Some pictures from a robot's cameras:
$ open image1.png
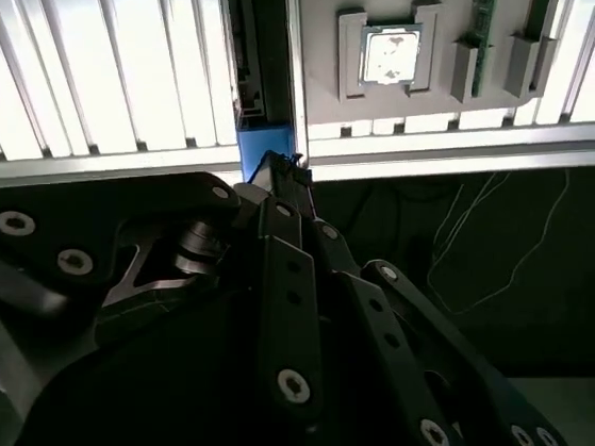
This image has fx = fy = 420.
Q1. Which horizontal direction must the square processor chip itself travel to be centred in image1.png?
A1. left

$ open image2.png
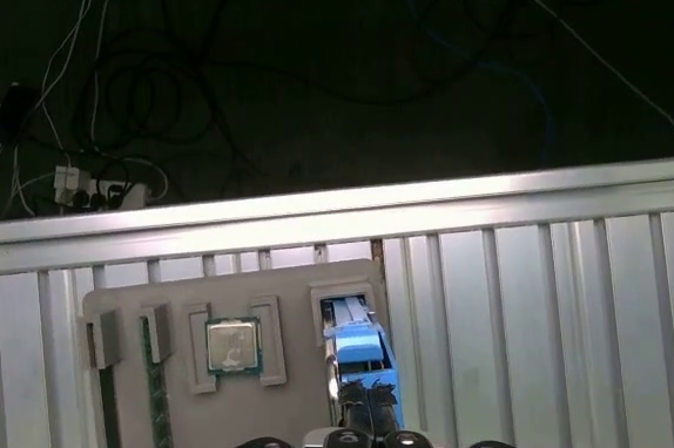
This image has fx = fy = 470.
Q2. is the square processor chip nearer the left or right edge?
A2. left

